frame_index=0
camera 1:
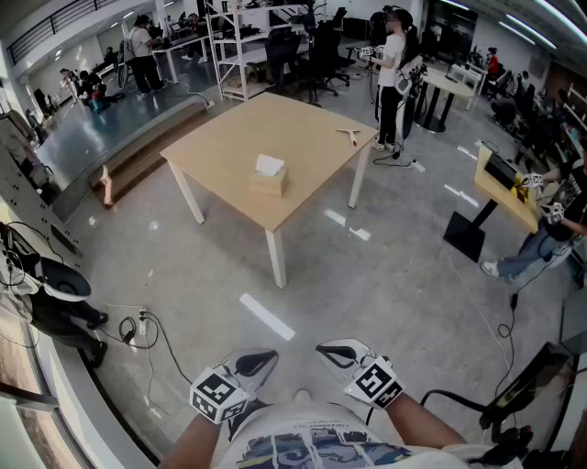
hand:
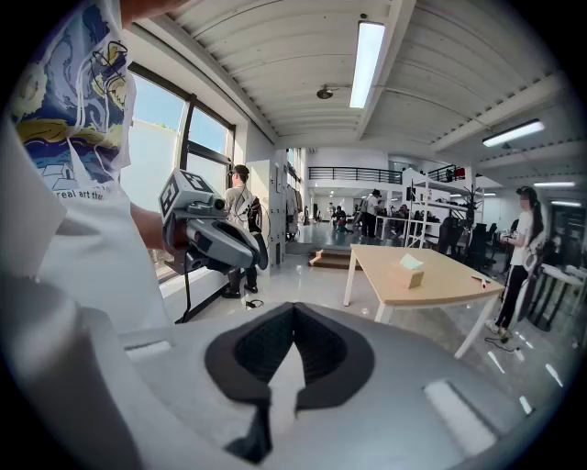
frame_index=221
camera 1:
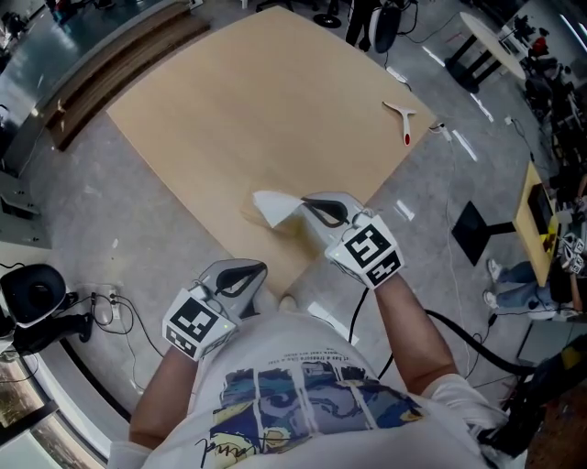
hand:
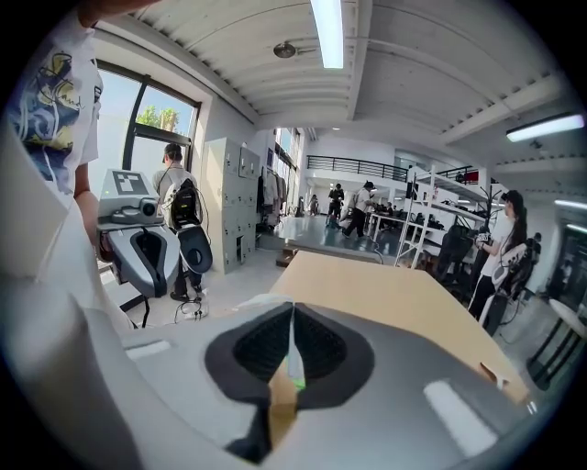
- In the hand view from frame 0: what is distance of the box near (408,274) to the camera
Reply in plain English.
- Roughly 54 centimeters from the viewpoint.
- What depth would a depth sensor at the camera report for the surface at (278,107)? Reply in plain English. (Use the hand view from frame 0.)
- It's roughly 186 centimeters from the lens.
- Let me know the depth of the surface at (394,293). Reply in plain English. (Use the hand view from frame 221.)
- Around 58 centimeters.
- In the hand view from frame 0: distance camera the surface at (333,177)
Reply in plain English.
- 498 centimeters.
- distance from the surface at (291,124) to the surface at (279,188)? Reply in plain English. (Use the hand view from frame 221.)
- It comes to 147 centimeters.
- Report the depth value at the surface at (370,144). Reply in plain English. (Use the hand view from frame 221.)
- Maybe 402 centimeters.
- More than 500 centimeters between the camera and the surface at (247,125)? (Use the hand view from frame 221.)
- no
